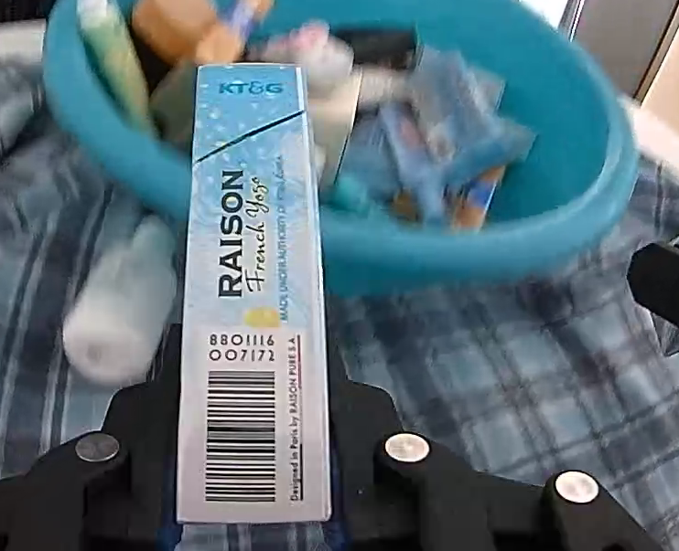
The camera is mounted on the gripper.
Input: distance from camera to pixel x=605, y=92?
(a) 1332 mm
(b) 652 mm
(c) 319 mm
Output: (c)
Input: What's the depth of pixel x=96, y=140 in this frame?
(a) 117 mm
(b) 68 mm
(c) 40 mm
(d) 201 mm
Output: (d)
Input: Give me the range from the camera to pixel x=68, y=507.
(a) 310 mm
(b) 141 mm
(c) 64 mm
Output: (c)
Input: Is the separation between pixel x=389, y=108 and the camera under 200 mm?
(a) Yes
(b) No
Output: (b)
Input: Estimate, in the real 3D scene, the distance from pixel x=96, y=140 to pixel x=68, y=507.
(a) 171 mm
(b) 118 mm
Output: (a)
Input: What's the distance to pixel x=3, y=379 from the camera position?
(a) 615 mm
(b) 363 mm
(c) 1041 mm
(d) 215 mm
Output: (d)
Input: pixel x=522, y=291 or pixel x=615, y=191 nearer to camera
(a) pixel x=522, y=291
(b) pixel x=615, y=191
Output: (b)
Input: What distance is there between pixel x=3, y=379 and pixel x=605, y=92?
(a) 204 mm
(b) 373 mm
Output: (b)
